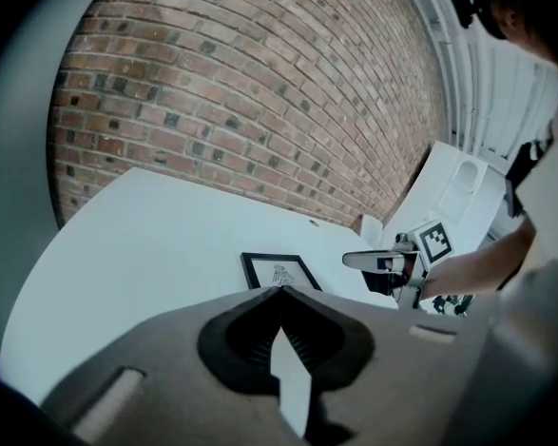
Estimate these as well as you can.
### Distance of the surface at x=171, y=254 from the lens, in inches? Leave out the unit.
7.8

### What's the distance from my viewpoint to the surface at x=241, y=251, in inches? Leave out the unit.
11.4

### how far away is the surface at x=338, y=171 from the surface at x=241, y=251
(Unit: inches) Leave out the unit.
24.3

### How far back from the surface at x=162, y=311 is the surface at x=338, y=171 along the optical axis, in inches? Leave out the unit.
21.0

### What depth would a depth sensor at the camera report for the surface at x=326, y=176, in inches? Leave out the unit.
25.6

